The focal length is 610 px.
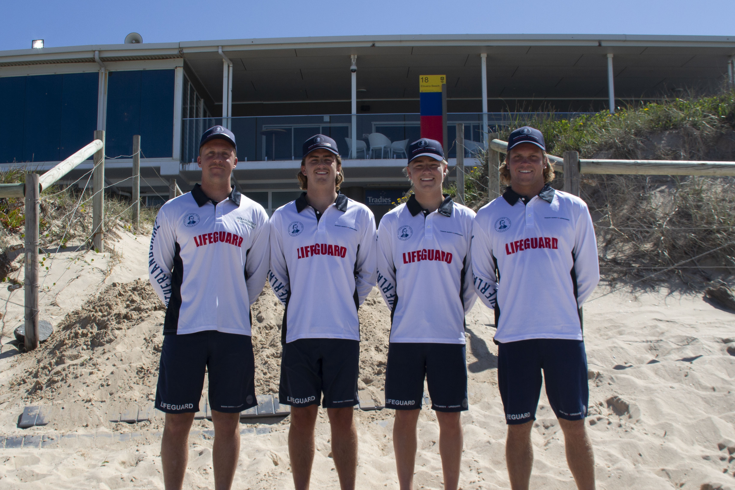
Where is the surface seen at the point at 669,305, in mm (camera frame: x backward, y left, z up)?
(-5392, -2636, -532)

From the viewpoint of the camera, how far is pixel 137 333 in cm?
501

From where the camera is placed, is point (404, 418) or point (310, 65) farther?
point (310, 65)

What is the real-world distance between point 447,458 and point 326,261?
1117 millimetres

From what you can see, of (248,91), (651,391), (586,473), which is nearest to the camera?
(586,473)

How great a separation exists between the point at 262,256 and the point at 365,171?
1182cm

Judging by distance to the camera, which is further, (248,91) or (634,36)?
(248,91)

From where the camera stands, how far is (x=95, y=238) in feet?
22.2

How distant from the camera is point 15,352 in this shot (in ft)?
17.0

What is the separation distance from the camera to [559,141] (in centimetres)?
889

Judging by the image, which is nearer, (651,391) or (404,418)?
(404,418)

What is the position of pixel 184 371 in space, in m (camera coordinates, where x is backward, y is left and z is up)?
(-2.84, 0.87, -0.60)

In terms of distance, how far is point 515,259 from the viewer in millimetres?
2900

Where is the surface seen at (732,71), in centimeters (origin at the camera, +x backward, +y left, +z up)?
(-1511, -870, 414)

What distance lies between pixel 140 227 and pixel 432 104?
7631 millimetres

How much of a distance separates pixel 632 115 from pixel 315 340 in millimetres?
8104

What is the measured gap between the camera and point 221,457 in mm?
2866

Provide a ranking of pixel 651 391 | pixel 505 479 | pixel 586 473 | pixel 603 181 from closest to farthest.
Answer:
pixel 586 473 < pixel 505 479 < pixel 651 391 < pixel 603 181

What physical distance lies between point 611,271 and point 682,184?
1.74 meters

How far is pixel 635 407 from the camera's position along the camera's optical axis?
3.73m

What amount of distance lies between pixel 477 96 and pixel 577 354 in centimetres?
1535

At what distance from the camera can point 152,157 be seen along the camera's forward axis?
1451 cm

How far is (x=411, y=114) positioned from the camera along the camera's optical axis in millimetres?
15261
